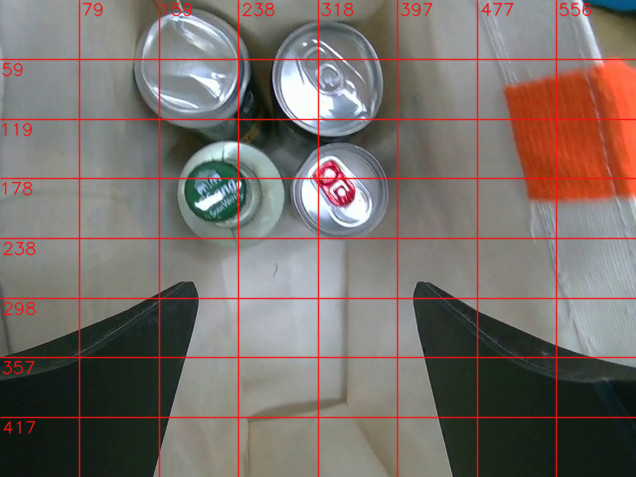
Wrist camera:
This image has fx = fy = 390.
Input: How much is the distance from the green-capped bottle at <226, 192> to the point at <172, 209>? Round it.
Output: ~0.10 m.
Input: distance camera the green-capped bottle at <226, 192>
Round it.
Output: ~0.17 m.
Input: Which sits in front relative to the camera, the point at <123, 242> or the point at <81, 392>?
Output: The point at <81, 392>.
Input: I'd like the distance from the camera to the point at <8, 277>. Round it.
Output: ~0.12 m.
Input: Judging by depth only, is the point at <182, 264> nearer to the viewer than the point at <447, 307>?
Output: Nope.
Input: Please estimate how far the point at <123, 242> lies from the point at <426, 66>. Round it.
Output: ~0.16 m.
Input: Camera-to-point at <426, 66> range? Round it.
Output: ~0.16 m.
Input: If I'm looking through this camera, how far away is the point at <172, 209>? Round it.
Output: ~0.25 m.
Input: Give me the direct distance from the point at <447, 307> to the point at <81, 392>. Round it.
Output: ~0.09 m.
